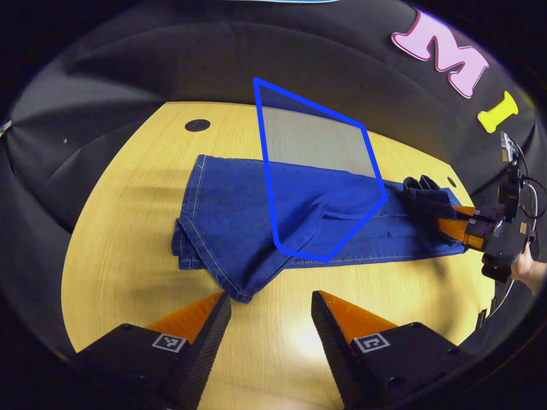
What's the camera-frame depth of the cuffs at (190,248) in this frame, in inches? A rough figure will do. About 8 inches.
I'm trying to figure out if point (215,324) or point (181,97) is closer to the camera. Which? The nearer one is point (215,324).
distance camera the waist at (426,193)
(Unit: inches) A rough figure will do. Roughly 11 inches from the viewpoint.
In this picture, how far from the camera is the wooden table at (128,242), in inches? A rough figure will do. Its depth is about 8 inches.
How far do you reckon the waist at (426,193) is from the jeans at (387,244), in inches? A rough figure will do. Just about 5 inches.
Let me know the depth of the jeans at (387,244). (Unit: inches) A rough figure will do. Close to 11 inches.
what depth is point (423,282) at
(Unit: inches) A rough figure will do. The depth is 9 inches.
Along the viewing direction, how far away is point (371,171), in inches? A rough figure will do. Roughly 15 inches.
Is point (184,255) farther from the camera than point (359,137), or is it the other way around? That would be point (359,137).
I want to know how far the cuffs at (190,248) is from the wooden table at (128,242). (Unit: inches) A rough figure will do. Just about 4 inches.
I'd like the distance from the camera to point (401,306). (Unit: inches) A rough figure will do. It's about 8 inches away.
